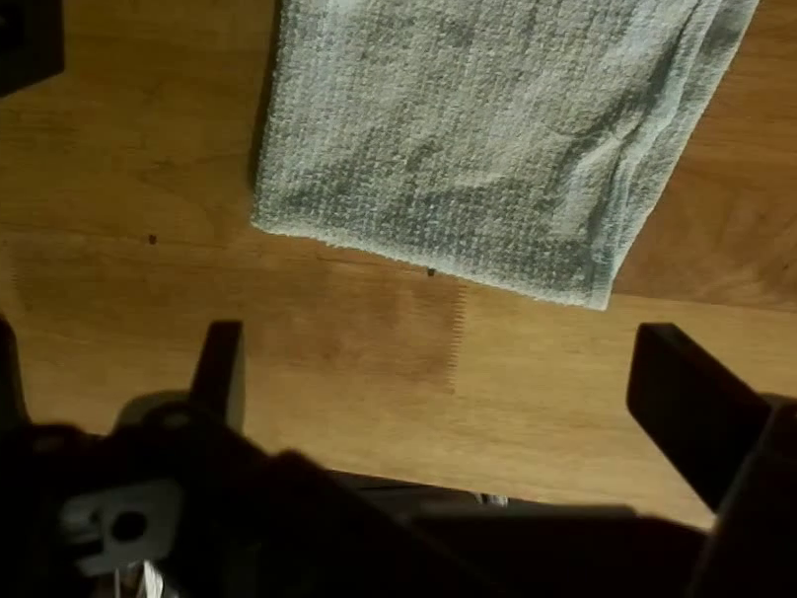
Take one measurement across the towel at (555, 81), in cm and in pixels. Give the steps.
True span ≈ 20.4 cm
Edges: (273, 42), (709, 103)
Apparent span = sqrt((709 - 273)^2 + (103 - 42)^2) = 440 px
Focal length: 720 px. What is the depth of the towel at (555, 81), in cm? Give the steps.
Depth = focal length * true span / apparent span = 720 * 20.4 / 440 = 33.4 cm
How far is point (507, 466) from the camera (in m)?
0.451
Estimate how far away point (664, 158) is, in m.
0.343
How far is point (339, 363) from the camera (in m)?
0.441
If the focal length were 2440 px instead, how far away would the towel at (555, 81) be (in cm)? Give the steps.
Depth = focal length * true span / apparent span = 2440 * 20.4 / 440 = 113.1 cm
